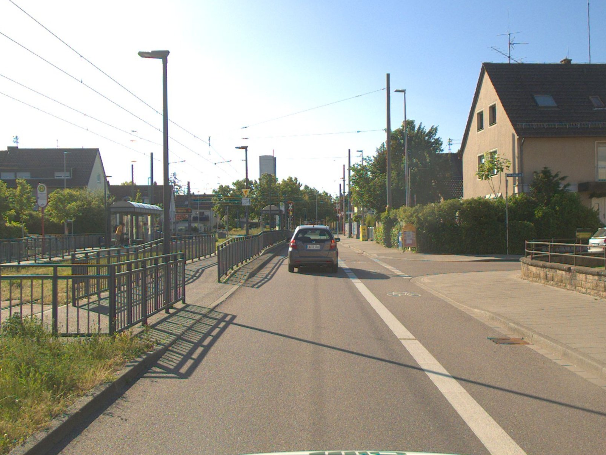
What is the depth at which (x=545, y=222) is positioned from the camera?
29.4 metres

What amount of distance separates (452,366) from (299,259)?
1293 centimetres

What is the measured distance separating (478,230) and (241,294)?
18.9m

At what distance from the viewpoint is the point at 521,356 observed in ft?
24.0

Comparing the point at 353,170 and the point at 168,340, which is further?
the point at 353,170

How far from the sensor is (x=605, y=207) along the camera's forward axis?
3276 cm

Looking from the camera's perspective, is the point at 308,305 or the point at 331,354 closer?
the point at 331,354

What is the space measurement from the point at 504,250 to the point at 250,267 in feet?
47.1

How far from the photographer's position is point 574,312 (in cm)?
985

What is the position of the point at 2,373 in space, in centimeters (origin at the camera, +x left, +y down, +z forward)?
(255, 118, 528)

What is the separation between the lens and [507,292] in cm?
1323

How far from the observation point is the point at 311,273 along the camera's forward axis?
19962 mm

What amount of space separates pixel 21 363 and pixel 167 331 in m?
3.11

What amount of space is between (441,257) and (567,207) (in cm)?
684

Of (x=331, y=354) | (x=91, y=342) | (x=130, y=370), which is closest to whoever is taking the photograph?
(x=130, y=370)

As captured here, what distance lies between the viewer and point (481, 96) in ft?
123

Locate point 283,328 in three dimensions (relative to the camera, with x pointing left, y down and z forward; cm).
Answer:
(30, 146, 936)

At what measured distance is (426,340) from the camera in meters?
8.30

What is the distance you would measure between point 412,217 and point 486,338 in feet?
80.2

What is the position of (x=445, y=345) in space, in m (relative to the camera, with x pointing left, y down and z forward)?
(-1.88, 1.48, 7.97)

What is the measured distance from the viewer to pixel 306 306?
464 inches

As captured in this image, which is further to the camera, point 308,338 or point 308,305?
point 308,305

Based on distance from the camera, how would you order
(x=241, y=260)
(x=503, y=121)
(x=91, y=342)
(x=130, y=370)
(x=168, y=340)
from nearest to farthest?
(x=130, y=370) → (x=91, y=342) → (x=168, y=340) → (x=241, y=260) → (x=503, y=121)
